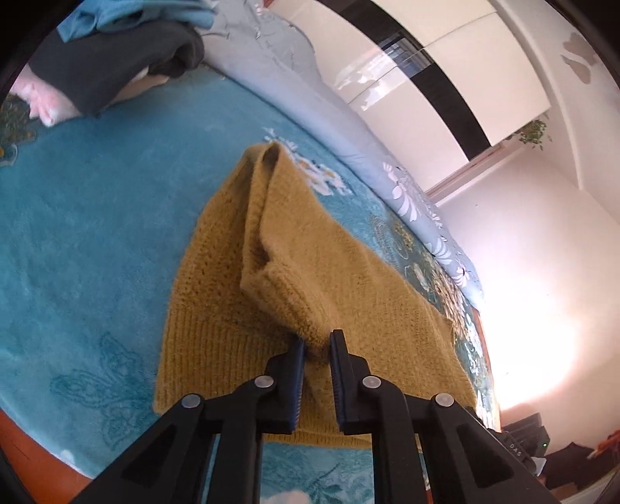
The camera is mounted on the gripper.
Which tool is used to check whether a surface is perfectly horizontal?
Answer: A spirit level
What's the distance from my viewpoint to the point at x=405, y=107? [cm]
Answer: Approximately 141.3cm.
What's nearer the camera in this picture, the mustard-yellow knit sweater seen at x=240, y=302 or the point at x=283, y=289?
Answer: The point at x=283, y=289.
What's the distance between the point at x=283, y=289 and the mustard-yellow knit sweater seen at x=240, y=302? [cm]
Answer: Approximately 5.1cm.
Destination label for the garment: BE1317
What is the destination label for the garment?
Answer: The destination label for the garment is BE1317.
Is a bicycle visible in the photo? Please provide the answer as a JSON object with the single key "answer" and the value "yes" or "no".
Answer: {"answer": "no"}
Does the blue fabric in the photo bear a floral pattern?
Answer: Yes, the blue fabric bears a floral pattern.
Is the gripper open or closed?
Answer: The gripper is nearly closed, with only a narrow gap between its fingertips.
